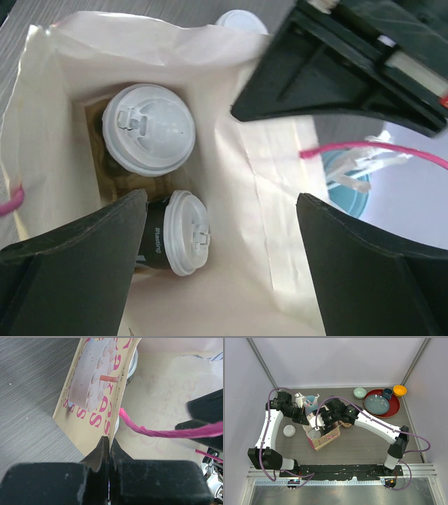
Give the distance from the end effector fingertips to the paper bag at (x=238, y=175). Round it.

8 cm

